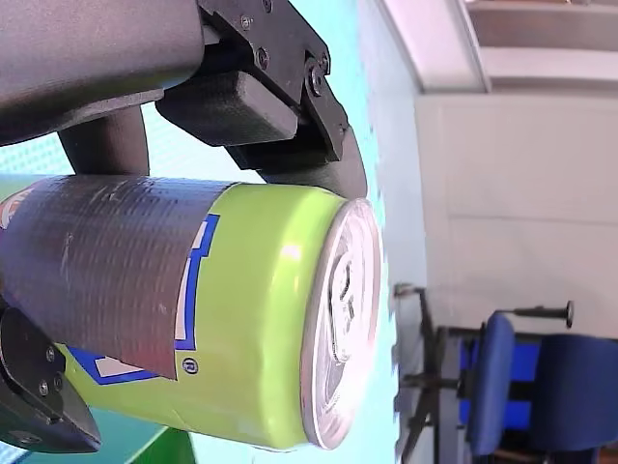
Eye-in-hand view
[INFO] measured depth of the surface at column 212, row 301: 3.4 in.
